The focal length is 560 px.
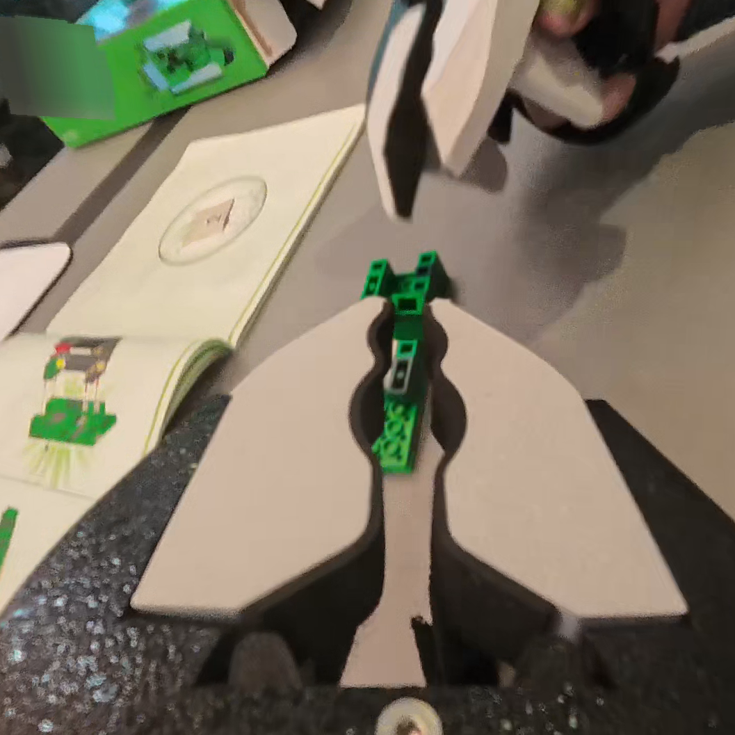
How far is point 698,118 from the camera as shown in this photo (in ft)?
0.775

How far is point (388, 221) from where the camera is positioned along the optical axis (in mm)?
294

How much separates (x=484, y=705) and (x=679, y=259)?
196mm

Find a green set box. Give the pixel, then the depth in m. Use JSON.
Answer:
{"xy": [168, 53], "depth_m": 0.492}

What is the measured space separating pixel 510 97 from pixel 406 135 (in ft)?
0.202

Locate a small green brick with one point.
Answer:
(408,284)

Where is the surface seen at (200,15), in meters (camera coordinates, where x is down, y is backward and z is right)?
(-0.290, -0.458, -0.135)

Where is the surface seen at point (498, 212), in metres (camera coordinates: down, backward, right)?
(-0.074, -0.259, 0.063)

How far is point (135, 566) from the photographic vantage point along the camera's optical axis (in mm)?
71

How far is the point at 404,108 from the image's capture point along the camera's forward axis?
183 mm

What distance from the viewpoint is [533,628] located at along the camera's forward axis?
0.066 meters

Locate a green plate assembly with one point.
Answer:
(400,437)

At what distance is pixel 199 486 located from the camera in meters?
0.081

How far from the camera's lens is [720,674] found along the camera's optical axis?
0.186 ft

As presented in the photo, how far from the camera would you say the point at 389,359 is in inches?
4.93

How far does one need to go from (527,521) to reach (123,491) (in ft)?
0.182

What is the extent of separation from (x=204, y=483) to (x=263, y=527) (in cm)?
1.3

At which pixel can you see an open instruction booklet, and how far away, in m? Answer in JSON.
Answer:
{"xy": [197, 256], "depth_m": 0.357}
